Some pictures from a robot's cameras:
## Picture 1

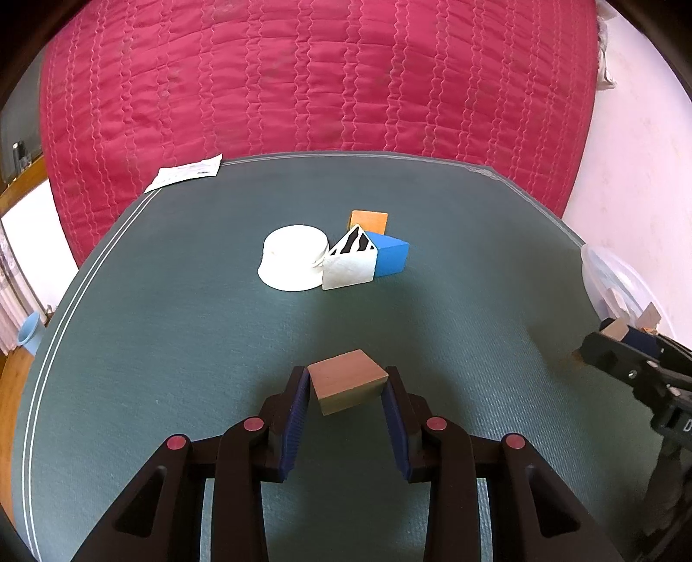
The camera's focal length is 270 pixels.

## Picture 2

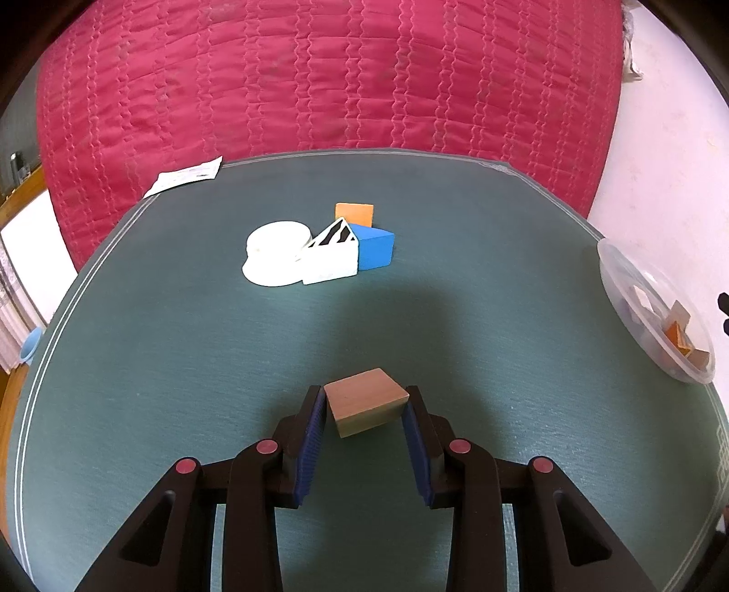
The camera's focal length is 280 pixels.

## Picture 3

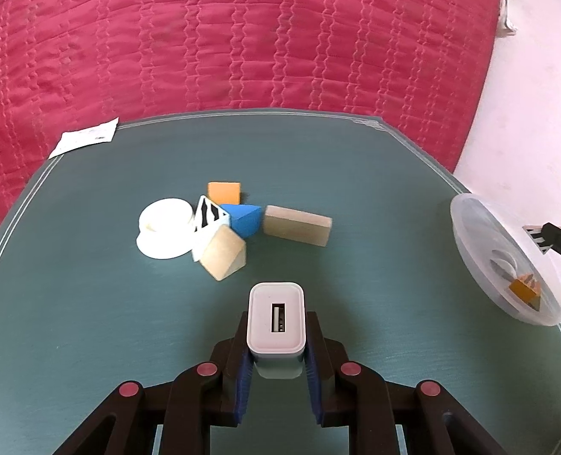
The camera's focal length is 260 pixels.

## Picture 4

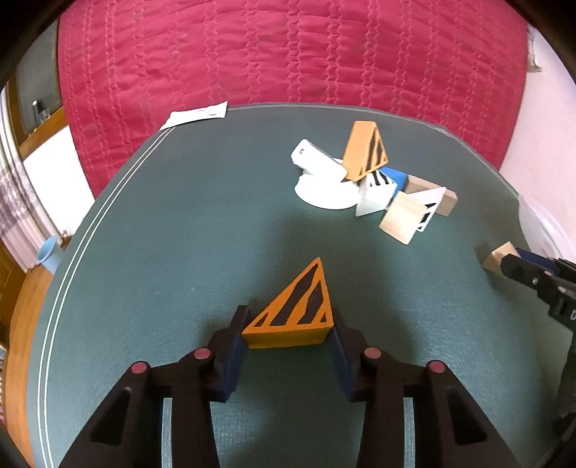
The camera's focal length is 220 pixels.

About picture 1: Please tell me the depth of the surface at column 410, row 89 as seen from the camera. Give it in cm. Approximately 43.5 centimetres
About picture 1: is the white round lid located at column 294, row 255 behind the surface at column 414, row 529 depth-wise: Yes
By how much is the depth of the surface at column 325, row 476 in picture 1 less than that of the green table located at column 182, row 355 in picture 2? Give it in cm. 4.1 centimetres
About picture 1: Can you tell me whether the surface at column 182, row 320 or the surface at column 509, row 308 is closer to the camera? The surface at column 182, row 320
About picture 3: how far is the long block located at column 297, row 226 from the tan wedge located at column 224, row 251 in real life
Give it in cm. Approximately 6.8 centimetres
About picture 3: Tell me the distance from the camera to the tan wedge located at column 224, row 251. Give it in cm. Approximately 20.4 centimetres
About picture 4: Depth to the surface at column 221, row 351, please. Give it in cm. Approximately 7.9 centimetres
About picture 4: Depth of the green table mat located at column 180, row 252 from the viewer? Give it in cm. Approximately 15.9 centimetres
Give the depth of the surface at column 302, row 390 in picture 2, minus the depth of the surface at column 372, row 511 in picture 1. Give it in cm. 4.5 centimetres
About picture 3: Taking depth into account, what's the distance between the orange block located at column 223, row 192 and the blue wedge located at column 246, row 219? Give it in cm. Approximately 3.8 centimetres
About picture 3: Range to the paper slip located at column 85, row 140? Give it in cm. Approximately 39.1 centimetres
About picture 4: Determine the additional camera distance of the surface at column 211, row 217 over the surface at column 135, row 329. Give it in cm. Approximately 6.7 centimetres
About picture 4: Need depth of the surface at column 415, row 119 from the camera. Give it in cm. Approximately 46.8 centimetres
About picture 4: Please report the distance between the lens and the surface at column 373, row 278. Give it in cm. Approximately 14.7 centimetres
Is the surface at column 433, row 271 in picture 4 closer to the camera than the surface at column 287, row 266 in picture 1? Yes
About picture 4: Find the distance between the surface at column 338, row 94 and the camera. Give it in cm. Approximately 46.6 centimetres
